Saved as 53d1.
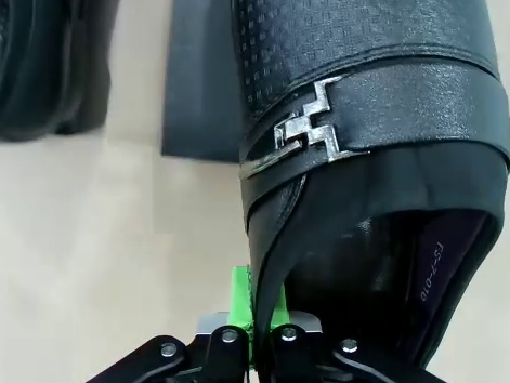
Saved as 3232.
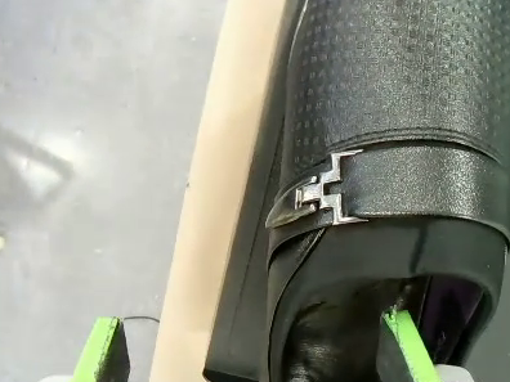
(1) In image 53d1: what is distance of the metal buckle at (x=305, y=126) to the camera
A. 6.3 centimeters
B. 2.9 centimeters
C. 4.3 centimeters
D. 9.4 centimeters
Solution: D
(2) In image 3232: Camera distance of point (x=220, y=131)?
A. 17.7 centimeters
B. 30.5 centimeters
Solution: B
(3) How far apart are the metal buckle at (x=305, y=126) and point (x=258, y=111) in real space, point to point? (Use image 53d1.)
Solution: 1.7 centimeters
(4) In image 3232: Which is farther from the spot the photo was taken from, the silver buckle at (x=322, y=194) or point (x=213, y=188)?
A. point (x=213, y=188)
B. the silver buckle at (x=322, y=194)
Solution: A
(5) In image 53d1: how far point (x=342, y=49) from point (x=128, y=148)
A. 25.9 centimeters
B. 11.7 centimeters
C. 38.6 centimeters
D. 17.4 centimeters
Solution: A
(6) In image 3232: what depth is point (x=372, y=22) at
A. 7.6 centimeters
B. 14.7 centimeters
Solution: B
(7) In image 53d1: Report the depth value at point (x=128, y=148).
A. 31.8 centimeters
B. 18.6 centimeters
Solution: A
